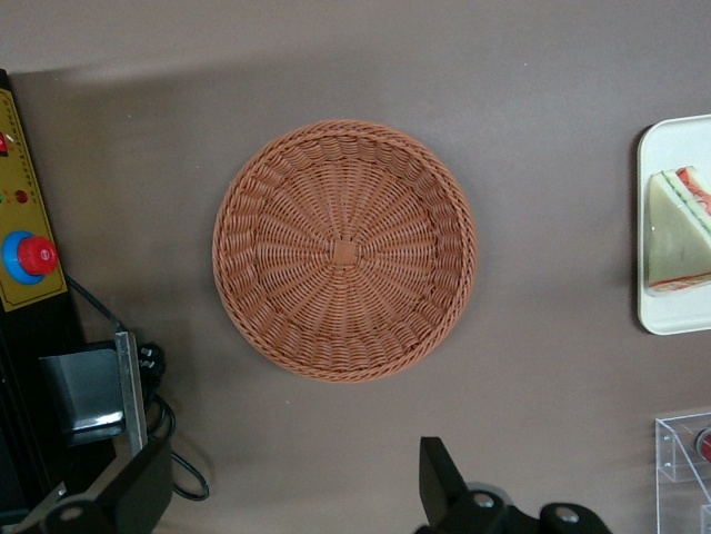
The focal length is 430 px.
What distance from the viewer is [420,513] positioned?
23.75 inches

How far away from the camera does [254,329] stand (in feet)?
1.632

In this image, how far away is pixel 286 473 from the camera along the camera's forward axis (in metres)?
0.588

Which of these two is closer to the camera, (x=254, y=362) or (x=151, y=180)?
(x=151, y=180)

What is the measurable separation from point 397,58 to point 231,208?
253 millimetres

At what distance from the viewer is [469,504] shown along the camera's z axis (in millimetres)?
100

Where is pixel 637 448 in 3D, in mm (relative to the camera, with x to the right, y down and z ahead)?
(384, 243, 590)

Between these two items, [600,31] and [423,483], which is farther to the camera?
[600,31]

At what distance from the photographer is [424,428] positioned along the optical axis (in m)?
0.578

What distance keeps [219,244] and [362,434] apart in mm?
313

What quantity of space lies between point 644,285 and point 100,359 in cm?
66.0

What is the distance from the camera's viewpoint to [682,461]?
1.951ft

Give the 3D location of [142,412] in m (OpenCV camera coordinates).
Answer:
(-0.253, 0.163, 0.501)

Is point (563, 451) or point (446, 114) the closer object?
point (446, 114)

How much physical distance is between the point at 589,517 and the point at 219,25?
1.801 feet

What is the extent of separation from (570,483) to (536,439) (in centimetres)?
8.7

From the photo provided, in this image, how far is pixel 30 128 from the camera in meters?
0.497

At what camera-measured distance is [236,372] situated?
0.558 metres

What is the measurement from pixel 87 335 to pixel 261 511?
0.333 metres

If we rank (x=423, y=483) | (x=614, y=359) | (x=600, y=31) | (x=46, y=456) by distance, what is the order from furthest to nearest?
1. (x=614, y=359)
2. (x=600, y=31)
3. (x=46, y=456)
4. (x=423, y=483)

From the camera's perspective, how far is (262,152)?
452 mm

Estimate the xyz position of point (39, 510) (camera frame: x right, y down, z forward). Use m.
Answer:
(-0.320, 0.238, 0.431)

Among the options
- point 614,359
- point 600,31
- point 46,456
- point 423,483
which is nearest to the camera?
point 423,483
